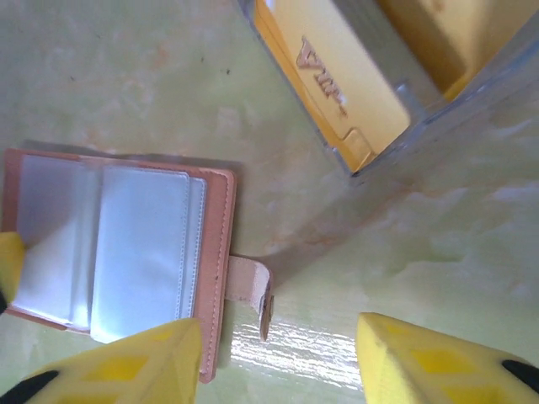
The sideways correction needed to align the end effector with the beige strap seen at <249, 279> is 1.3 centimeters to the left.
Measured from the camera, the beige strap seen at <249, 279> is 15.9 centimeters away.
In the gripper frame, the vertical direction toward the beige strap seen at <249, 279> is down.
